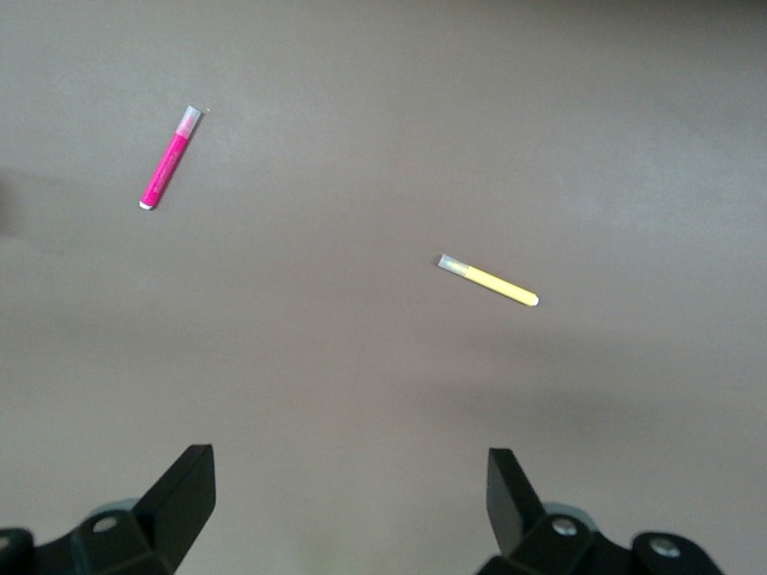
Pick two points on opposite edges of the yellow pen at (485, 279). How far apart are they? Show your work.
Actual size ≈ 13.5 cm
Opposite edges: (440, 259), (537, 302)
Size in pixels = sqrt((537 - 440)^2 + (302 - 259)^2) = 106 px
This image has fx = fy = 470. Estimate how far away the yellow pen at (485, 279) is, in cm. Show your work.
Distance from the camera = focal length * actual size / size in pixels = 470 * 13.5 / 106 = 59.9 cm
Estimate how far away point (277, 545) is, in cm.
64.4
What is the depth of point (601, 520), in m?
0.64
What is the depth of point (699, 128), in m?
0.55
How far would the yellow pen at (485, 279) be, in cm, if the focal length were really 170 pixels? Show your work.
Distance from the camera = focal length * actual size / size in pixels = 170 * 13.5 / 106 = 21.7 cm
